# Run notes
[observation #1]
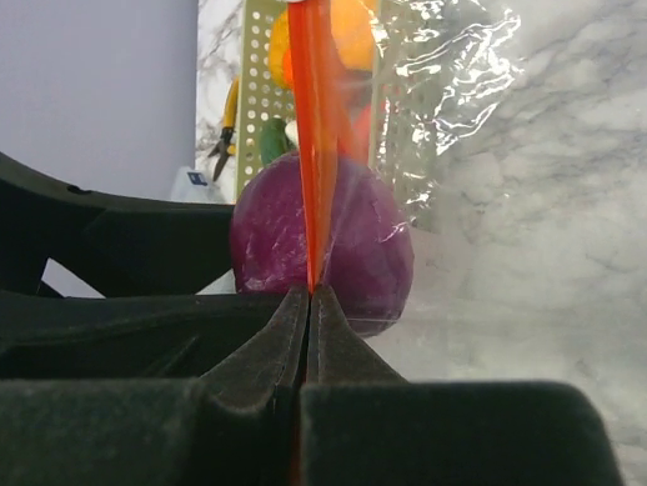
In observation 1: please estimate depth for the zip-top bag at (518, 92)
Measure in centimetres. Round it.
approximately 36cm

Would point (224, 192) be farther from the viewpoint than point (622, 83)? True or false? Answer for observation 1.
true

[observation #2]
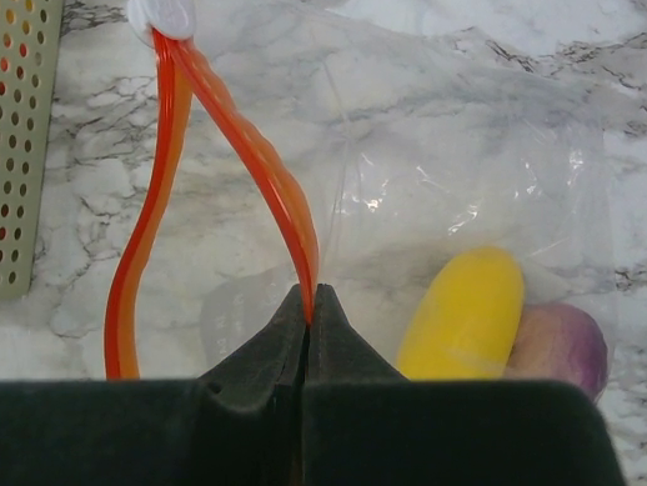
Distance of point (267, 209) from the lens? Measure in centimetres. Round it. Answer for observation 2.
approximately 34cm

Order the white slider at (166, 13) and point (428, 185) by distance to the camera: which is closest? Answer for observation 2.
the white slider at (166, 13)

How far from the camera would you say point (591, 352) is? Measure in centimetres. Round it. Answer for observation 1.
approximately 32cm

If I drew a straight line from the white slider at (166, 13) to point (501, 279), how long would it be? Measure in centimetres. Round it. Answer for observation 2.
approximately 22cm

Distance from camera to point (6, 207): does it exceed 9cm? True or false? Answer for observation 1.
true

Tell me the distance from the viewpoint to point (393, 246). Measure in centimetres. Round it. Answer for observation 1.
approximately 16cm

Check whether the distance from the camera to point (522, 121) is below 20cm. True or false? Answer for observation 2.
false

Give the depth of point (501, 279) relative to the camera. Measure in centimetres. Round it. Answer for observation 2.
approximately 27cm

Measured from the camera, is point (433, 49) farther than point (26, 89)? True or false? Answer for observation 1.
false

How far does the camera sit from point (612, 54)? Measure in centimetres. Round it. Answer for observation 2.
approximately 33cm

